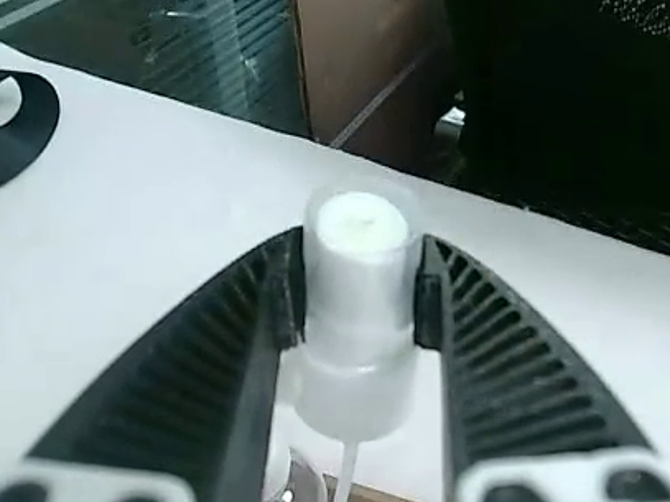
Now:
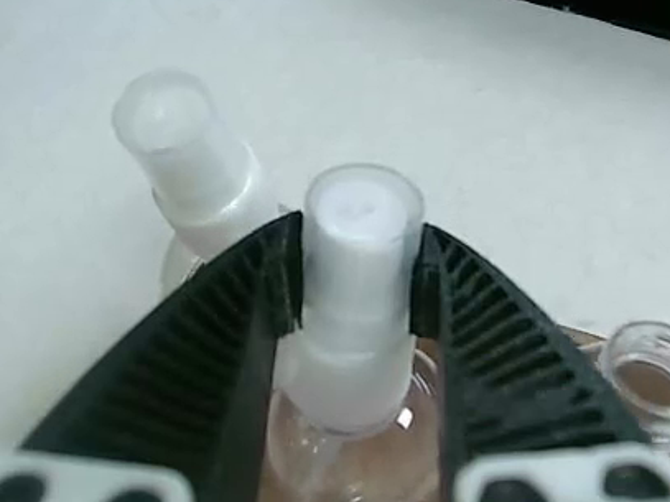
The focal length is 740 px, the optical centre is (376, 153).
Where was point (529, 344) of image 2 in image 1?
on the gripper
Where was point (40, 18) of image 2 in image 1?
[77, 216]
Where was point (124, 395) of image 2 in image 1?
on the gripper
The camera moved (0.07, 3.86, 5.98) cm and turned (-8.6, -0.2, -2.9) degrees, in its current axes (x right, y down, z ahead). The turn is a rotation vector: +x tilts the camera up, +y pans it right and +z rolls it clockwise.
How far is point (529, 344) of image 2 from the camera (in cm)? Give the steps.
In image 1: it moves with the camera, so can't triangulate
Depth ≈ 10.5 cm
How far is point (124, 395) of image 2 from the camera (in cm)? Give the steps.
In image 1: it moves with the camera, so can't triangulate
Depth ≈ 9.3 cm
